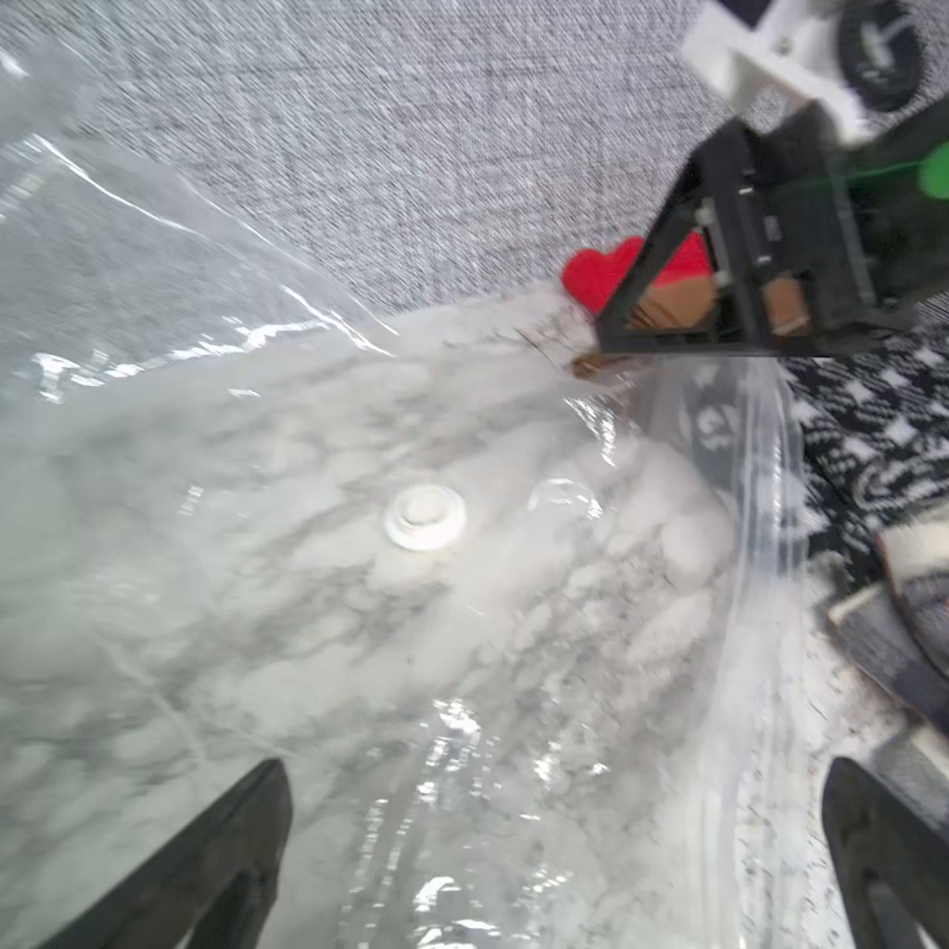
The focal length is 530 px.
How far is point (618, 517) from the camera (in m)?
0.361
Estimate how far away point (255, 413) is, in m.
0.421
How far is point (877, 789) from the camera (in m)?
0.084
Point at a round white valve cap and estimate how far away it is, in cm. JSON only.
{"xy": [424, 516], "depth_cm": 35.4}
